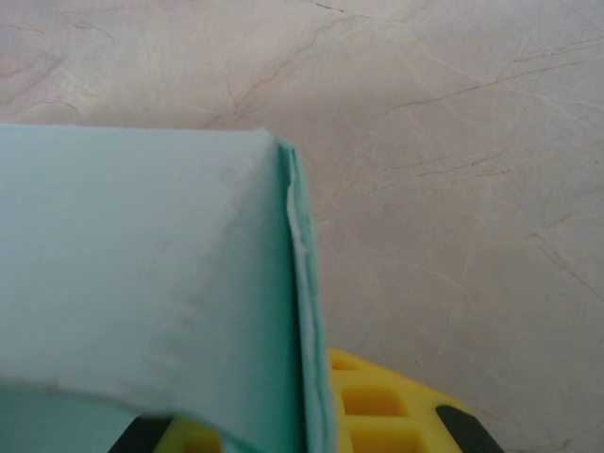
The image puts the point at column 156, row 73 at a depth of 21.3 cm.
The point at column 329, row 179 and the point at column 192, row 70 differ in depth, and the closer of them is the point at column 329, row 179.
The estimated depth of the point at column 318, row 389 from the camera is 6.9 cm.
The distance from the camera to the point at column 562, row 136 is 12.3 cm.
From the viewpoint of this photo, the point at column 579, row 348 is 10.3 cm away.
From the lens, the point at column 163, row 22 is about 22.6 cm away.
